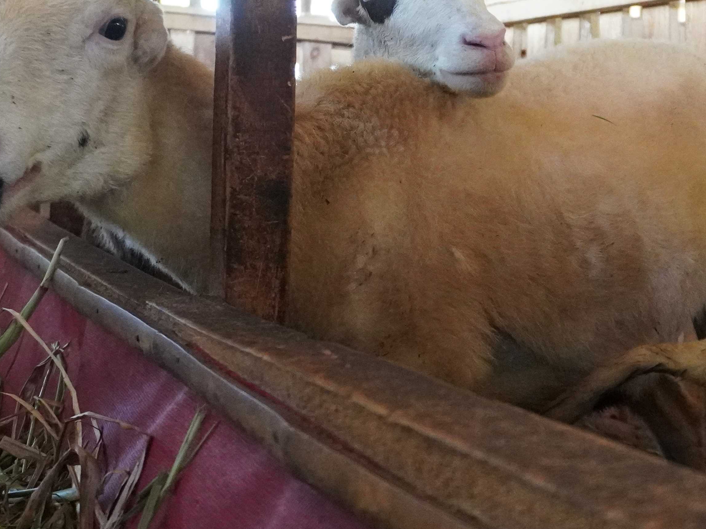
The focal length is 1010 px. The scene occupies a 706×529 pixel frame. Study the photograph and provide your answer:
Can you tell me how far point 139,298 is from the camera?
2.10 meters

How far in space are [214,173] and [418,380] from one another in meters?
1.23

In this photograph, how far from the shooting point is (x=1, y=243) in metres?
3.25

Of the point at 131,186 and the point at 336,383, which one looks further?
the point at 131,186

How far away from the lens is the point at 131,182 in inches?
110

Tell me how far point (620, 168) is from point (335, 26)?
5.52m

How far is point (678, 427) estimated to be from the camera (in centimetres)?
236

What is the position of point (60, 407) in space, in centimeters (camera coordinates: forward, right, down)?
(206, -56, 27)

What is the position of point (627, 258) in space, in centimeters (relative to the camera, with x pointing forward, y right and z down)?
(316, 86, -2)

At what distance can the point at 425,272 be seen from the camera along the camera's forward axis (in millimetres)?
2740

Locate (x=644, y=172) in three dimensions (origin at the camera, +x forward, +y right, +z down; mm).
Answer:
(3316, 977, -307)

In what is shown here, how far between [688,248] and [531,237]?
0.79 m

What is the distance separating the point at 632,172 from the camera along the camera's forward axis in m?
3.28

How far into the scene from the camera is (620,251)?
3.14 metres

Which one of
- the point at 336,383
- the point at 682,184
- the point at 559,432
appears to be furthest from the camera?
the point at 682,184

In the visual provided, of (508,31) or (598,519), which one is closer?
(598,519)

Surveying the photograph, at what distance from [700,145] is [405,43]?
114cm

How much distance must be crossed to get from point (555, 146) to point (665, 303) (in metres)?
0.65

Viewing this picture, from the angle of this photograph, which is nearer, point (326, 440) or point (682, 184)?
point (326, 440)

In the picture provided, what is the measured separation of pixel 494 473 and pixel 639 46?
3.16m

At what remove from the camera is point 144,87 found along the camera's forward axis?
2.87 meters

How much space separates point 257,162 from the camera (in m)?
2.37

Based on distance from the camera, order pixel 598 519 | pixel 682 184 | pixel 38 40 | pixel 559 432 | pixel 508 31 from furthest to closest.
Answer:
pixel 508 31 → pixel 682 184 → pixel 38 40 → pixel 559 432 → pixel 598 519
